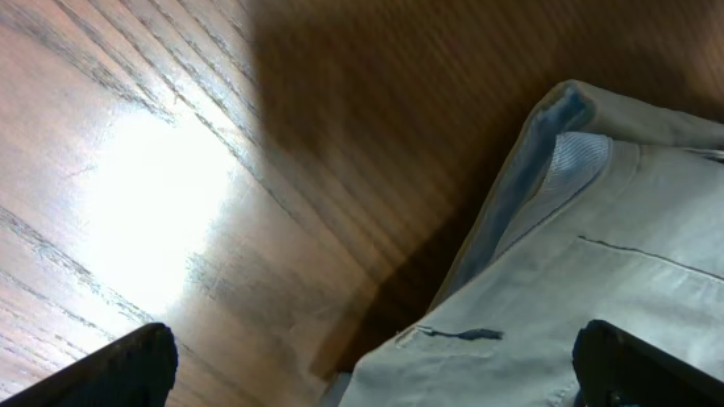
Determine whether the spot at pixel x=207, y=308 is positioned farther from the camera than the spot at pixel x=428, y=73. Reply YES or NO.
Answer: YES.
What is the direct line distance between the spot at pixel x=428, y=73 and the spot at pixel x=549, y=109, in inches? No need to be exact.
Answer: Approx. 2 inches.
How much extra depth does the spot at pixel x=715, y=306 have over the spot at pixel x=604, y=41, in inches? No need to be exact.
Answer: Approx. 2 inches.
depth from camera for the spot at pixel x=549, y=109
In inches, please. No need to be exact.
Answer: Approx. 6 inches.
